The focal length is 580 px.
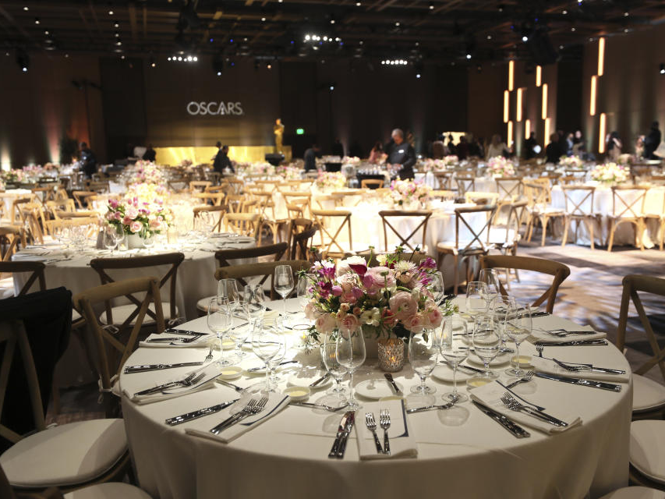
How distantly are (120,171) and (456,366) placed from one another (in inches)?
625

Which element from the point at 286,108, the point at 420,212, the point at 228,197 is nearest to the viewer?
the point at 420,212

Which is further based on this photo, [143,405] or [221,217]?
[221,217]

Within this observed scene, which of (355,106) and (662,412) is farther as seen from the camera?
(355,106)

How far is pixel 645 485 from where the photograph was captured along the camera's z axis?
75.8 inches

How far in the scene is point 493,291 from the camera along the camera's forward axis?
231 centimetres

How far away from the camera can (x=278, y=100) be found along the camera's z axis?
76.6 ft

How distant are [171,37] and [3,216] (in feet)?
39.6

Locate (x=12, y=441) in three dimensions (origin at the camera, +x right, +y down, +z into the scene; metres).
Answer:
(-1.28, 0.77, 2.36)

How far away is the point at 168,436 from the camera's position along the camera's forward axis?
5.46 feet

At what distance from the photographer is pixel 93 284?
4.17m

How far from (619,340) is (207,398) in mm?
2100

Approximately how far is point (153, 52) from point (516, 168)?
1235cm

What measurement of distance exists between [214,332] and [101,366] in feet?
2.72

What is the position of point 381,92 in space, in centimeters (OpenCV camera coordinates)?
(204, -650, 2403)

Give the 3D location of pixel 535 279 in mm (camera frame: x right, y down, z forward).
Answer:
(2436, 359, 6910)

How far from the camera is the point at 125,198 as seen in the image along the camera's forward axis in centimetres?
484

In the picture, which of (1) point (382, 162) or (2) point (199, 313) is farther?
(1) point (382, 162)

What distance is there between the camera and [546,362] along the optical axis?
209 cm

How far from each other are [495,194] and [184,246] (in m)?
4.34

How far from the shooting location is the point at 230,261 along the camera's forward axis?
4.57 m

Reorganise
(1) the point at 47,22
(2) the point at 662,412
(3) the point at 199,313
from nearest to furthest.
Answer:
(2) the point at 662,412, (3) the point at 199,313, (1) the point at 47,22

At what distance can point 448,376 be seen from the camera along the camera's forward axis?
1938 millimetres
